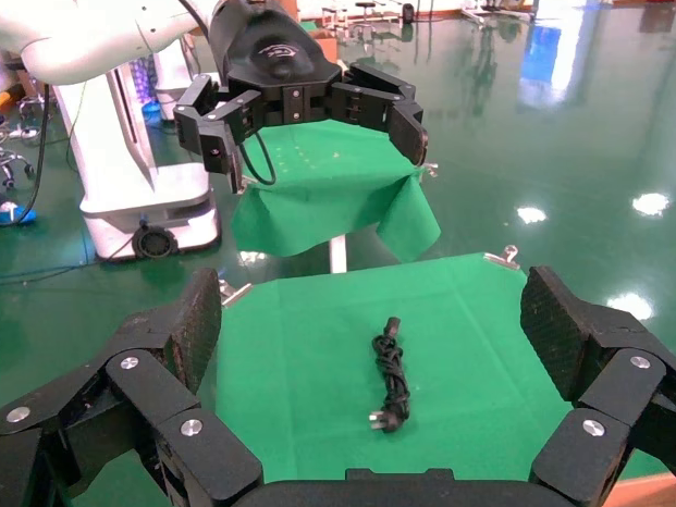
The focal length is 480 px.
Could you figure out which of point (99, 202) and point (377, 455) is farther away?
point (99, 202)
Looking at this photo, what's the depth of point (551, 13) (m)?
about 4.74 meters
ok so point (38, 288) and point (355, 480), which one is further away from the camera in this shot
point (38, 288)
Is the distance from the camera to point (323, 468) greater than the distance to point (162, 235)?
no
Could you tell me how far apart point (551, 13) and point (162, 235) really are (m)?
about 4.66 meters
